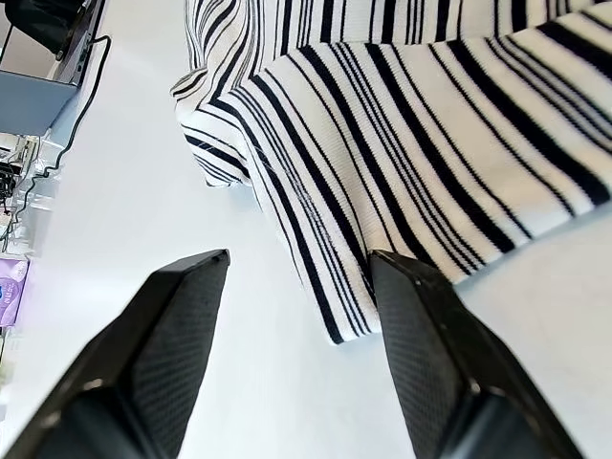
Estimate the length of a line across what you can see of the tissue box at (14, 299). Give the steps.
Real size ~ 11.6 cm
Endpoints: (14, 259), (14, 323)
Size in pixels = 323 - 259 = 64 px
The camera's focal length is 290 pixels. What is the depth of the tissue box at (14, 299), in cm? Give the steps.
Distance from the camera = focal length * real size / size in pixels = 290 * 11.6 / 64 = 52.6 cm
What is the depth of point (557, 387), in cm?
7.8
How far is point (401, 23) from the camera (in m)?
0.108
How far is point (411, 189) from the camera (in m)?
0.099
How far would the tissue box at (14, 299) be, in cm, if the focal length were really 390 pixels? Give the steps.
Distance from the camera = focal length * real size / size in pixels = 390 * 11.6 / 64 = 70.7 cm
